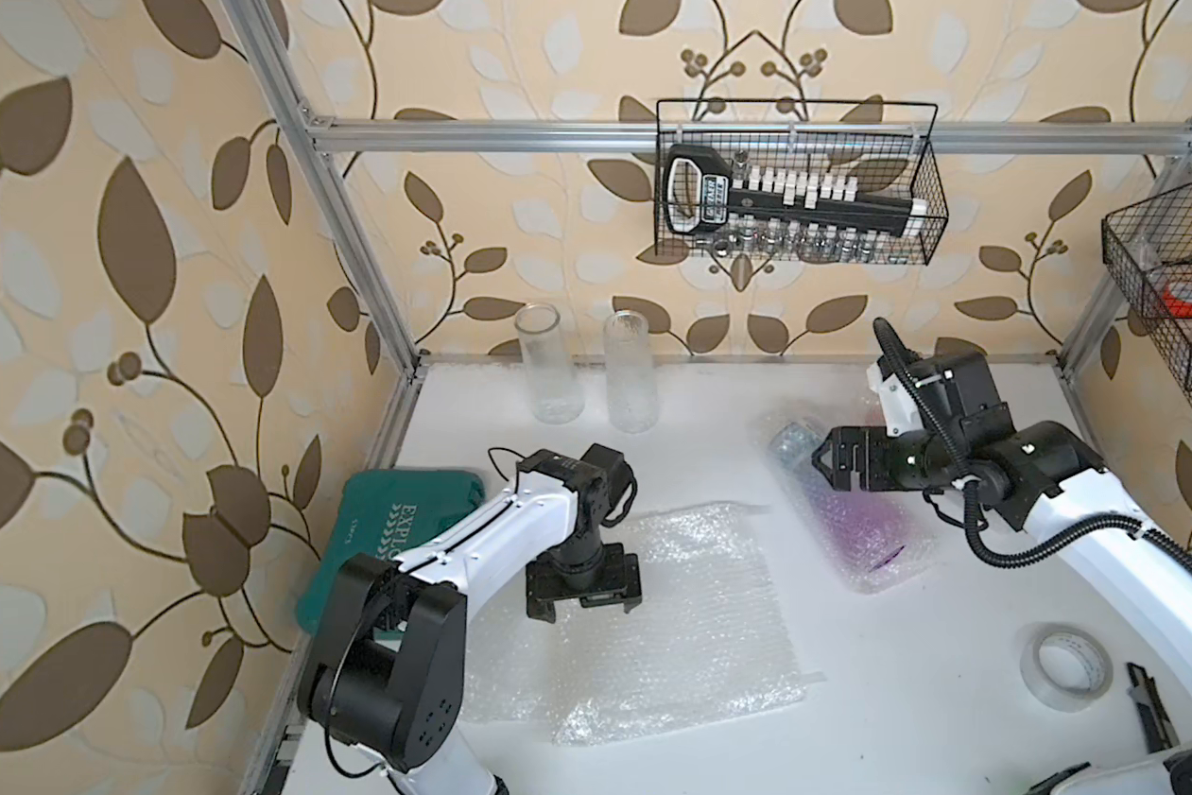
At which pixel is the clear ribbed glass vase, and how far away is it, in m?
(634, 394), 1.092 m
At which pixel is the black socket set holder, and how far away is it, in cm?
(702, 188), 85.4 cm
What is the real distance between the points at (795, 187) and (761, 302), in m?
0.35
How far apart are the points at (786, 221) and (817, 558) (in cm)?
45.7
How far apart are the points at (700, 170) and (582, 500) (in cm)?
43.5
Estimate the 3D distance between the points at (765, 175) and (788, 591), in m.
0.54
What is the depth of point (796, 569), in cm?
97.0
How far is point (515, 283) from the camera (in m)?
1.14
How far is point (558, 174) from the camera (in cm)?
99.5
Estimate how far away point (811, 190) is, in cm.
83.9
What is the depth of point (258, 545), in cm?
87.2
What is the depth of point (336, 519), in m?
0.97
